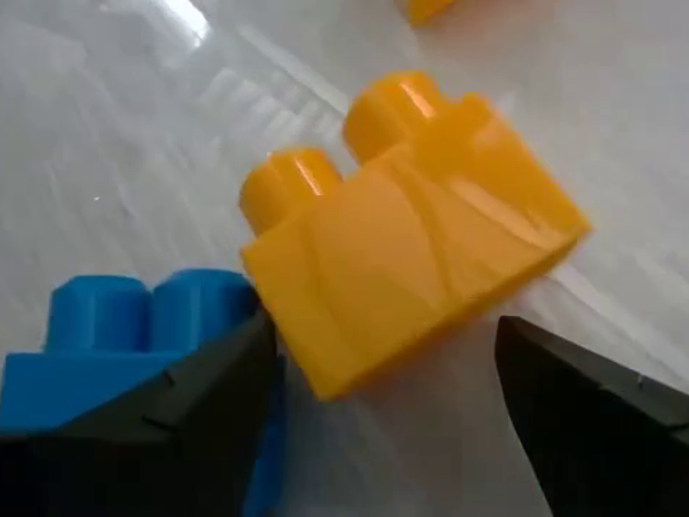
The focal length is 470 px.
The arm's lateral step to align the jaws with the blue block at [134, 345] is 6 cm to the left.
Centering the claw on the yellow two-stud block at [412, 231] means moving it 0 cm to the right and 3 cm up.
